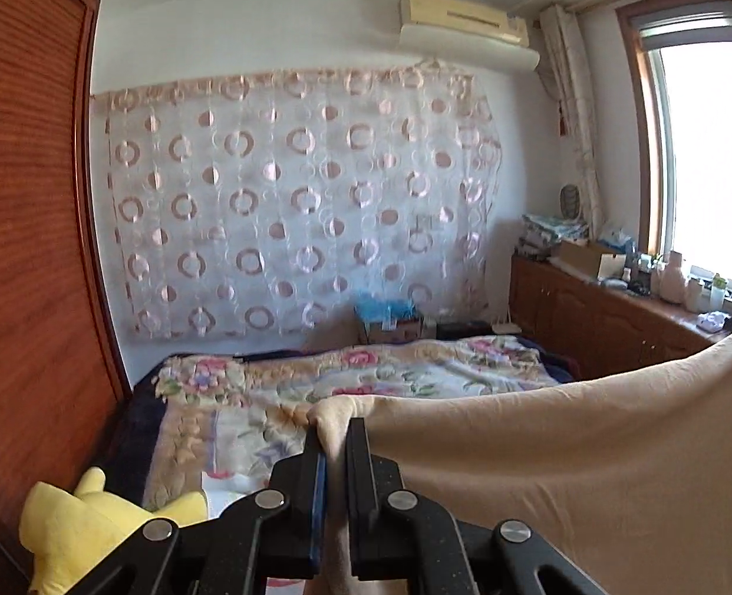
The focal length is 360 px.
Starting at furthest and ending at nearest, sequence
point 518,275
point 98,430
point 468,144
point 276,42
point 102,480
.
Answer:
1. point 518,275
2. point 468,144
3. point 276,42
4. point 98,430
5. point 102,480

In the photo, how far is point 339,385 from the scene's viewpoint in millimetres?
1131

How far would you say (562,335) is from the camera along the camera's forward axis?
1773mm

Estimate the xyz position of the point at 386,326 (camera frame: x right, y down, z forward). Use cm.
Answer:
(10.6, 14.8, 184.3)

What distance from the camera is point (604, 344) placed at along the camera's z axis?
1.46m

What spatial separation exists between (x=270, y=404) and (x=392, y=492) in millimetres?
1022

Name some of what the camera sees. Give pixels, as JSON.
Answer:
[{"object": "beige garment", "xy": [581, 473]}]

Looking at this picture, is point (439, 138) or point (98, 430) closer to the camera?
point (98, 430)

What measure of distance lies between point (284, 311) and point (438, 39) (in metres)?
1.77

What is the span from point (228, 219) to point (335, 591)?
1877 mm

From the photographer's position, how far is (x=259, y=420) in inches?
36.84

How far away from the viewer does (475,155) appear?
6.438 feet

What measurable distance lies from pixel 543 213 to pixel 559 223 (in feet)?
0.86

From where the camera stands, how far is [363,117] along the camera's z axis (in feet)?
5.87

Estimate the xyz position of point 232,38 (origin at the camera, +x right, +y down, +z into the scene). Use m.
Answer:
(-0.686, -1.468, 1.542)

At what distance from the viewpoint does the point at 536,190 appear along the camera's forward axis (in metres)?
2.13

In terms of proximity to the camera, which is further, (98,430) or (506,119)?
(506,119)

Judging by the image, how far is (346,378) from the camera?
1168mm
